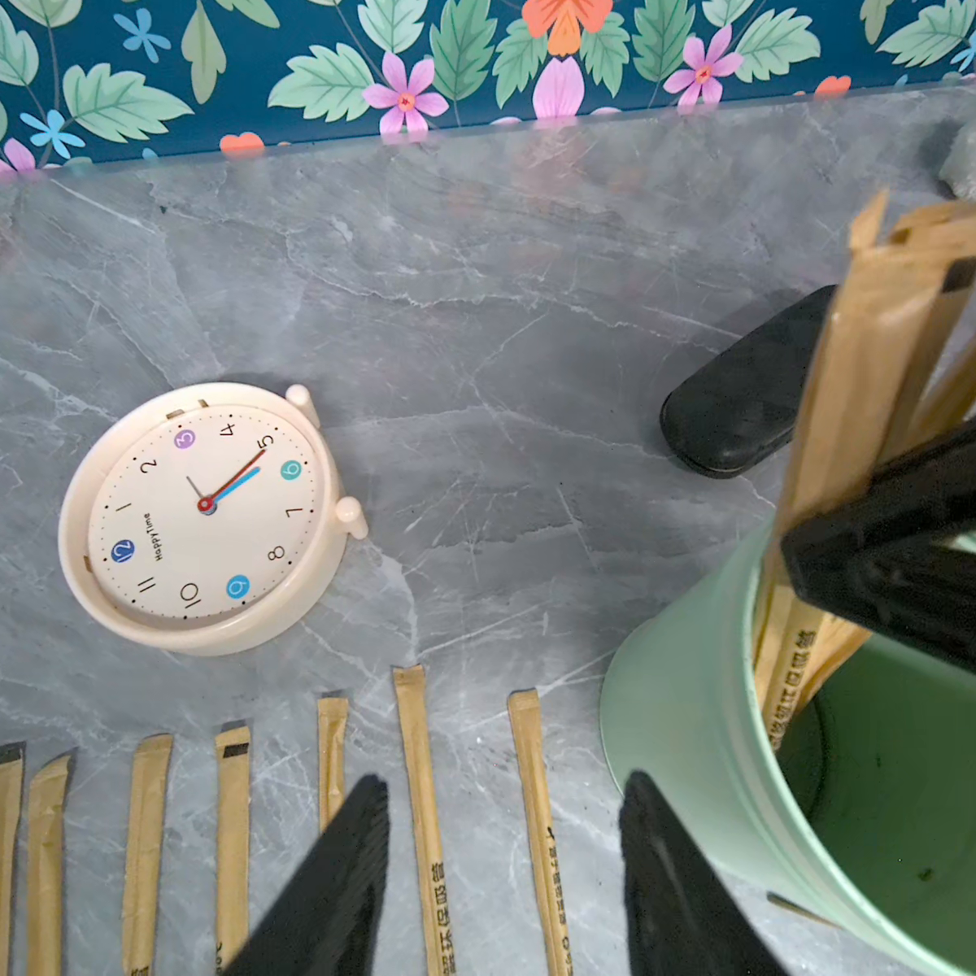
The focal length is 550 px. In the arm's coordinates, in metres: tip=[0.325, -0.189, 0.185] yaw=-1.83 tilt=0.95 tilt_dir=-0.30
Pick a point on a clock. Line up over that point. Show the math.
Clock: at (210, 516)
Where the gripper would land: (492, 795)
Gap right in the picture ~ -0.137 m
Gap up in the picture ~ 0.113 m
Picture right, in the arm's axes = (cos(yaw), sin(yaw)) = (cos(-1.83), sin(-1.83)) = (-0.256, -0.967)
Picture up, in the arm's axes = (-sin(yaw), cos(yaw)) = (0.967, -0.256)
Move = gap right * picture right + gap up * picture up = -0.137 * (-0.256, -0.967) + 0.113 * (0.967, -0.256) = (0.144, 0.104) m
New position = tip + move = (0.325, -0.189) + (0.144, 0.104) = (0.469, -0.085) m
Length of the move = sqrt(0.144**2 + 0.104**2) = 0.178 m
Lined up to begin with (within 0.02 m)? 0.178 >= 0.02, so no
